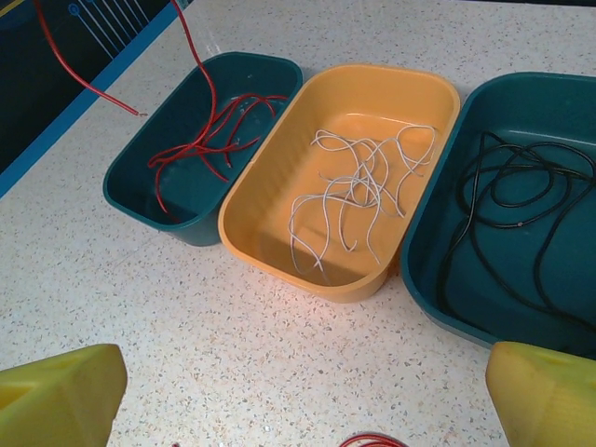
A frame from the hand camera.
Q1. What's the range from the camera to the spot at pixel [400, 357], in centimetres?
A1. roughly 29.5 centimetres

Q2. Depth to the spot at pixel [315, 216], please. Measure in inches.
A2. roughly 14.9 inches

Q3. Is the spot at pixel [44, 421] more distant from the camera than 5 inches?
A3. no

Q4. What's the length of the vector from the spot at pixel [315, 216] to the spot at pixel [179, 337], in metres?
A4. roughly 0.181 metres

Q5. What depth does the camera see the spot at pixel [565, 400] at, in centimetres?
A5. roughly 6.7 centimetres

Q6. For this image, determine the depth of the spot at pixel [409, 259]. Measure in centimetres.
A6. roughly 27.0 centimetres

